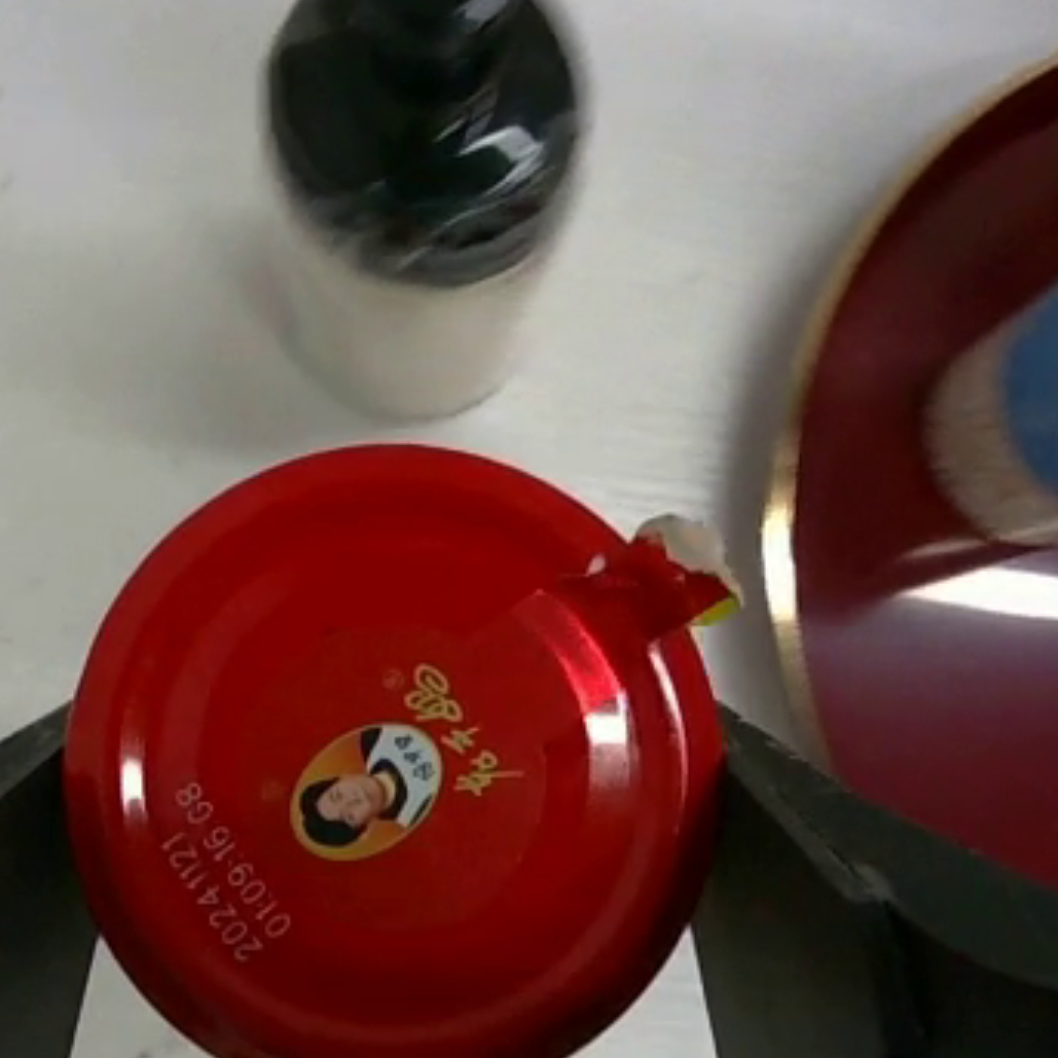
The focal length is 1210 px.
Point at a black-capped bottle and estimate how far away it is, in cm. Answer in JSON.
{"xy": [417, 75], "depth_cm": 18.5}
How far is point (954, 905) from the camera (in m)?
0.082
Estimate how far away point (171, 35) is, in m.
0.323
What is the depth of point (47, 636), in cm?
30.2
